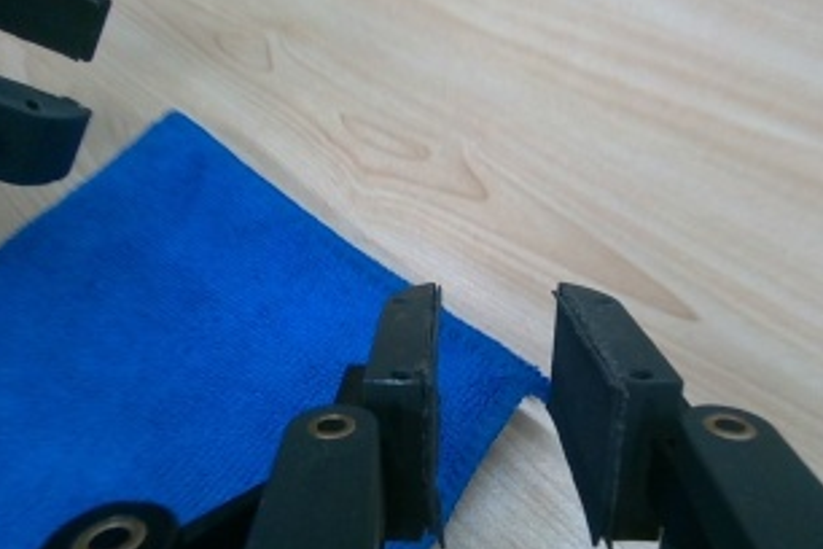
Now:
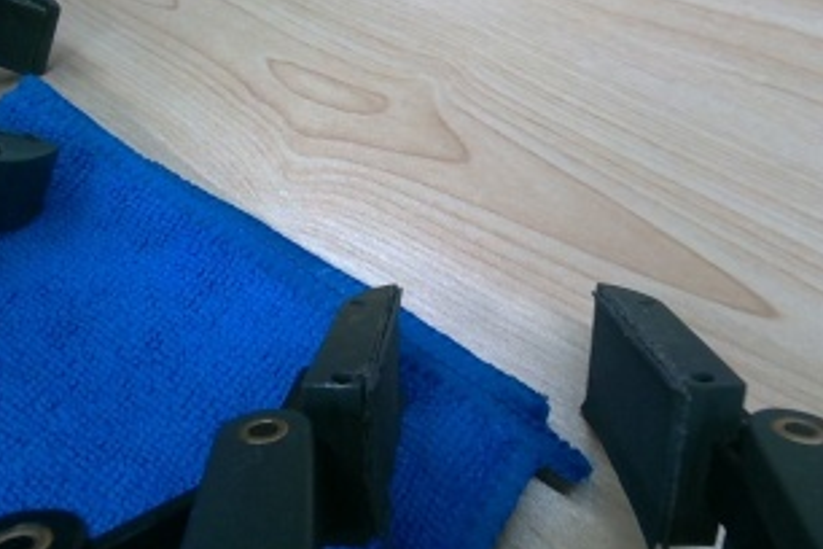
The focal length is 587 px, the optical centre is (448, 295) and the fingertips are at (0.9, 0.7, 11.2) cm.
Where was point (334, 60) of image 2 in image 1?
[390, 118]
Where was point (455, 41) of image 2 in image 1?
[481, 111]
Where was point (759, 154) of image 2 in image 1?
[695, 208]
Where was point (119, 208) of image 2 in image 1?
[225, 201]
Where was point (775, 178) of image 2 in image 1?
[705, 225]
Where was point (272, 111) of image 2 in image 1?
[343, 153]
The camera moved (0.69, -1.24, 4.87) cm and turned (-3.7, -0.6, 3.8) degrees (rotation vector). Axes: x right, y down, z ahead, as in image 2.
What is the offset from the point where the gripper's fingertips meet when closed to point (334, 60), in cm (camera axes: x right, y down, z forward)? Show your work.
Match in image 1: (390, 118)
Lens distortion: small
With the camera's turn undone = (390, 118) rotated by (3.7, 0.6, -3.8) degrees = (382, 80)
Shift in x = 382 - 334 = 48 px
Pixels from centre = 382 - 448 = -66 px
Depth = (focal length · move right - pixels from centre · move ahead) / shift = (587 · 0.69 - (-66) · 4.87) / 48 = (405.03 - (-321.42)) / 48 = 726.45 / 48 = 15.1 cm
Right of the camera = (x - centre x) · depth / focal length = (334 - 448) · 15.1 / 587 = -2.9 cm
Down from the camera = (y - centre y) · depth / focal length = (60 - 295) · 15.1 / 587 = -6.0 cm
Offset = (right, down, depth) - fingertips = (-2.9, -6.0, 15.1) - (0.9, 0.7, 11.2) = (-3.8, -6.7, 3.9) cm
Between the fingers? no
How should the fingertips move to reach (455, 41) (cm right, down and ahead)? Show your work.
Match in image 1: (481, 111)
Lens distortion: small
With the camera's turn undone = (481, 111) rotated by (3.7, 0.6, -3.8) degrees = (474, 66)
Shift in y = 66 - 41 = 25 px
Pixels from centre = 66 - 295 = -229 px
Depth = (focal length · move down - pixels from centre · move ahead) / shift = (587 · (-1.24) - (-229) · 4.87) / 25 = (-727.88 - (-1115.23)) / 25 = 387.35 / 25 = 15.5 cm
Right of the camera = (x - centre x) · depth / focal length = (455 - 448) · 15.5 / 587 = 0.2 cm
Down from the camera = (y - centre y) · depth / focal length = (41 - 295) · 15.5 / 587 = -6.7 cm
Offset = (right, down, depth) - fingertips = (0.2, -6.7, 15.5) - (0.9, 0.7, 11.2) = (-0.7, -7.4, 4.3) cm
Between the fingers? no
